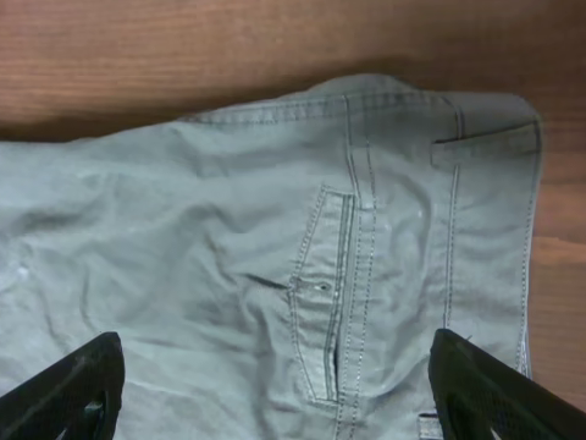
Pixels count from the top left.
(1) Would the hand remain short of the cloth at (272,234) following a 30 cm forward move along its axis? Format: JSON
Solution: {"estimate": false}
